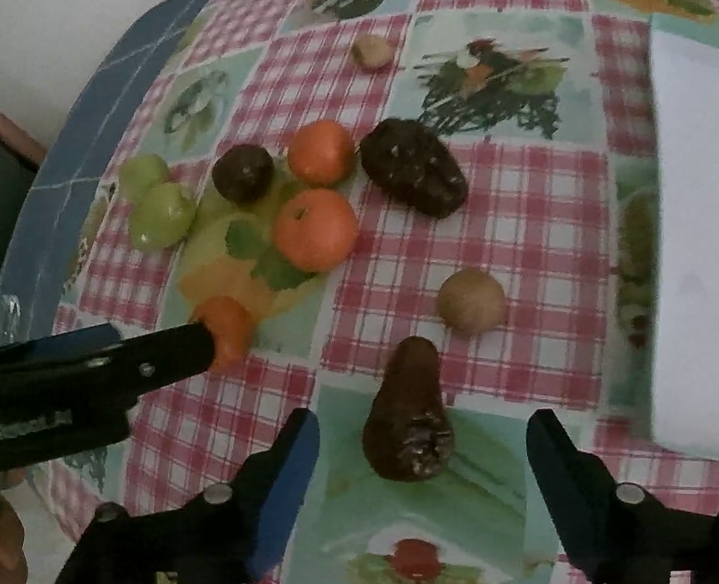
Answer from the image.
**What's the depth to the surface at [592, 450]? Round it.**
5 in

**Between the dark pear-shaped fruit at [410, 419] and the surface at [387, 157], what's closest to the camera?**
the dark pear-shaped fruit at [410, 419]

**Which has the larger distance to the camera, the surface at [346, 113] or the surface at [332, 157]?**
the surface at [346, 113]

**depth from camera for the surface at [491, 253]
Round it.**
7 in

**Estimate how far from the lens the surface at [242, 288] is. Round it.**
8 in

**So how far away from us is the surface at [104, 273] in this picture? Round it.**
11 in

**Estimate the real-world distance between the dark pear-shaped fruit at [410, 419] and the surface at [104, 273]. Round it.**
11 in

